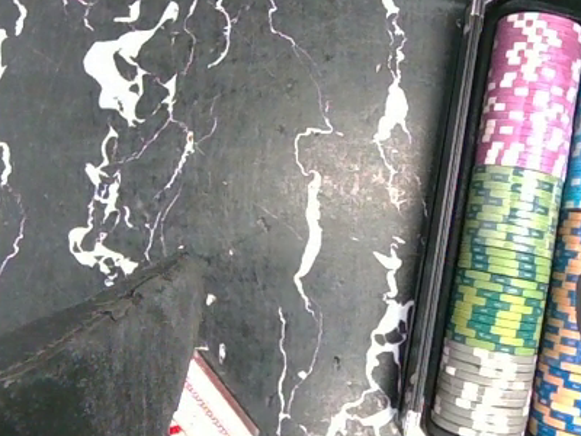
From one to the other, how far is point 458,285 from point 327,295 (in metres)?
0.063

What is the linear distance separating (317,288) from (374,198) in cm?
4.9

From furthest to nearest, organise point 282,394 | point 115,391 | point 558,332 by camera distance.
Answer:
point 282,394
point 558,332
point 115,391

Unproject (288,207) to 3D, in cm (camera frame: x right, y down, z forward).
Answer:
(0.0, -0.5, 29.0)

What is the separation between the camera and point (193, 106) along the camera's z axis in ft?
0.957

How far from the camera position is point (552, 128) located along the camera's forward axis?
244 mm

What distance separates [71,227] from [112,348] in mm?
193

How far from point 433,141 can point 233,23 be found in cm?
10.7

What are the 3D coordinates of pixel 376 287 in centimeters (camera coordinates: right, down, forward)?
(4.1, 3.2, 28.9)

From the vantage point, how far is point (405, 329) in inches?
11.37

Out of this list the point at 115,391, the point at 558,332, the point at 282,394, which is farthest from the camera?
the point at 282,394

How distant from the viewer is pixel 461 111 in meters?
0.262

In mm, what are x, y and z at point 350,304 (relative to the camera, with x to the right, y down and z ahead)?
(28, 39, 289)

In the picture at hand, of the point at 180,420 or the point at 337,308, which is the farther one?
the point at 337,308

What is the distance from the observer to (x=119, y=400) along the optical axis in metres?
0.113

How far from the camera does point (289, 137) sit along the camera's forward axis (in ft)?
0.955

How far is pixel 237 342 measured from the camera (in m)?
0.289

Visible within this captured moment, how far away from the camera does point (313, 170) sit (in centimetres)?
29.1

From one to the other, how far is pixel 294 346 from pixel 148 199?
0.300 ft

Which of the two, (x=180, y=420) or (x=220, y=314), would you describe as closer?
(x=180, y=420)

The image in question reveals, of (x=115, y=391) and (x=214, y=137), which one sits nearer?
(x=115, y=391)

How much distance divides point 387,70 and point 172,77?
9.8 cm

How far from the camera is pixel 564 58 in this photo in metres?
0.246
